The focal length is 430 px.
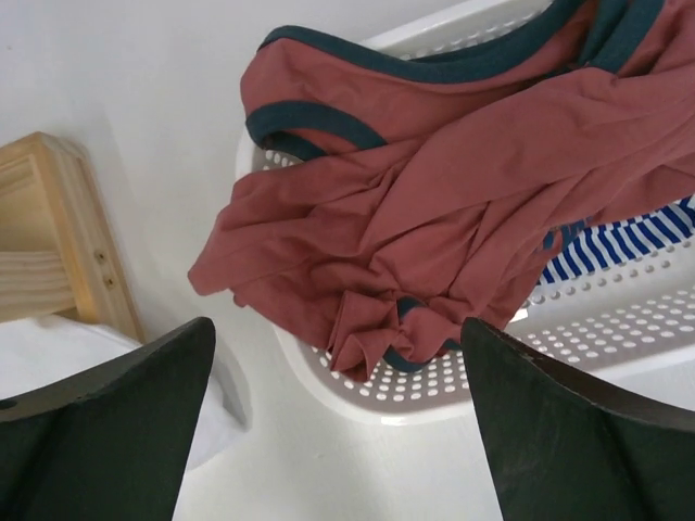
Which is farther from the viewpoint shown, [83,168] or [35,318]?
[83,168]

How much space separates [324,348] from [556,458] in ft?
0.721

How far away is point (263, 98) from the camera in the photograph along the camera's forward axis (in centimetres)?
25.2

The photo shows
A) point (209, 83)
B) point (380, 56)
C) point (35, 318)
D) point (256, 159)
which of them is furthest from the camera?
point (209, 83)

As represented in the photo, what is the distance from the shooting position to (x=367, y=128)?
0.286 metres

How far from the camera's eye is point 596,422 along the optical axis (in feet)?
0.222

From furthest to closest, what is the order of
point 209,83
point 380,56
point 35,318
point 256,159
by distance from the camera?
1. point 209,83
2. point 35,318
3. point 256,159
4. point 380,56

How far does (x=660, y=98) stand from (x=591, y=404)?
229 millimetres

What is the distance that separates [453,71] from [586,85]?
0.077 metres

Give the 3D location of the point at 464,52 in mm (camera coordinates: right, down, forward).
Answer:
(76, -138, 275)

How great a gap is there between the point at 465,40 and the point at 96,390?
0.287 metres

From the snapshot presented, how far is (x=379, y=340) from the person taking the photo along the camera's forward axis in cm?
28.7

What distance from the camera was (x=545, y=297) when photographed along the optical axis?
33.1 centimetres

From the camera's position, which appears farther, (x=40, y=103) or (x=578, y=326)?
(x=40, y=103)

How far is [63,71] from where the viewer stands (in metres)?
0.383

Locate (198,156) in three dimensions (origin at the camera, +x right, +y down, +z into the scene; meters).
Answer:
(-0.131, -0.094, 0.371)

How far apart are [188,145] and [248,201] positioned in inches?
5.71

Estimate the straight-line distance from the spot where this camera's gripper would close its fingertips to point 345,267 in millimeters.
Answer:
156

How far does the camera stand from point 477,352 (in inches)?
4.98

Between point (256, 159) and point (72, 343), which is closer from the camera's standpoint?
point (256, 159)

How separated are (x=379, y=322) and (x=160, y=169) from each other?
24.0 centimetres

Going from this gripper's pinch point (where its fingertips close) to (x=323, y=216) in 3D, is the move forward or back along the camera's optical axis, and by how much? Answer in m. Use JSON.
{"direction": "forward", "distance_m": 0.132}

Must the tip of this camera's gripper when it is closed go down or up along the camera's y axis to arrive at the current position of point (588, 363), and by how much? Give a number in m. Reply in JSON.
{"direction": "down", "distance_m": 0.042}

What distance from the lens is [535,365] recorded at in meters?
0.097

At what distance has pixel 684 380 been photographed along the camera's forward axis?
326 mm

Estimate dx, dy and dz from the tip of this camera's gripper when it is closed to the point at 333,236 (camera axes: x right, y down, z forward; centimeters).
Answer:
(-0.5, -3.9, 14.0)

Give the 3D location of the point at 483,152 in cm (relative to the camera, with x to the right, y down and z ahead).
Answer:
(8.5, -7.0, 26.6)
